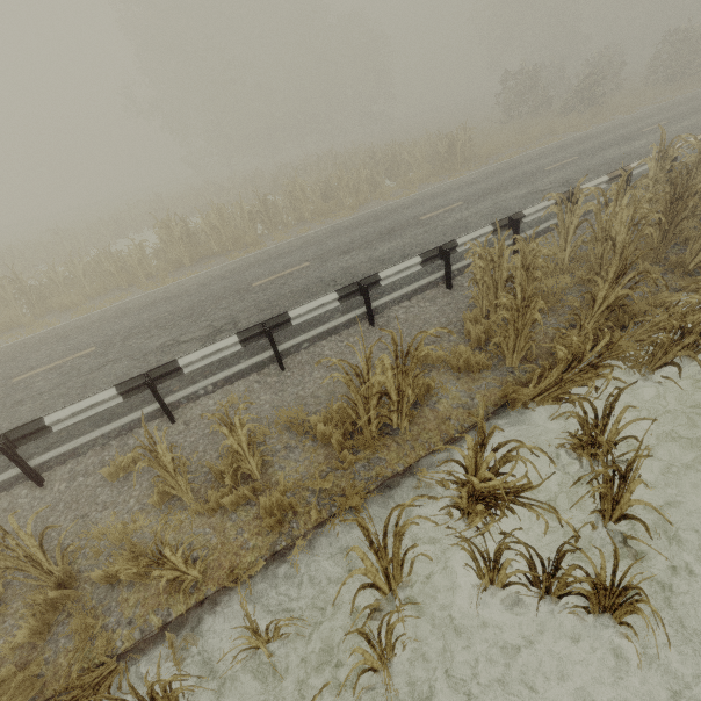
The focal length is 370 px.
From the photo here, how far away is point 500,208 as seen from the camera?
1132 cm

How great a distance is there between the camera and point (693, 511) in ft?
13.6

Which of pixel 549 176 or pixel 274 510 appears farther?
pixel 549 176

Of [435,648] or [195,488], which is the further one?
[195,488]

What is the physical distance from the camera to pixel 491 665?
11.2ft

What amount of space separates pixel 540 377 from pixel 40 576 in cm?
646

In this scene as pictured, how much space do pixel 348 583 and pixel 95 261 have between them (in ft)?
50.8

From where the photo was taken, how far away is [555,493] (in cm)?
465

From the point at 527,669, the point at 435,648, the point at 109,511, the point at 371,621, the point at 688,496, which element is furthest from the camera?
the point at 109,511

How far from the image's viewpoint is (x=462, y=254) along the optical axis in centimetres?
915

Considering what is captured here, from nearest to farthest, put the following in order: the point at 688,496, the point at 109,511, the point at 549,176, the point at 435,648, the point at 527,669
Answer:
the point at 527,669 → the point at 435,648 → the point at 688,496 → the point at 109,511 → the point at 549,176

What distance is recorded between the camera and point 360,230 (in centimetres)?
1255

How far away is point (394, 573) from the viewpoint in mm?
3478

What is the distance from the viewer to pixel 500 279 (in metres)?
6.16

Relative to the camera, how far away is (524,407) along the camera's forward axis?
17.4ft

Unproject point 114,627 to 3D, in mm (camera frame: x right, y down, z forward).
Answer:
(-2398, 2813, 3704)

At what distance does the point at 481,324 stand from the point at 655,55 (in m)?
33.4

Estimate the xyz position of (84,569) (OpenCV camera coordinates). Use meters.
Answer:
(-3.08, 2.54, 4.23)

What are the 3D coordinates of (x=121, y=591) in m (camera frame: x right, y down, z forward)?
(-2.47, 2.60, 3.94)

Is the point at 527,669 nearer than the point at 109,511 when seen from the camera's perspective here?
Yes
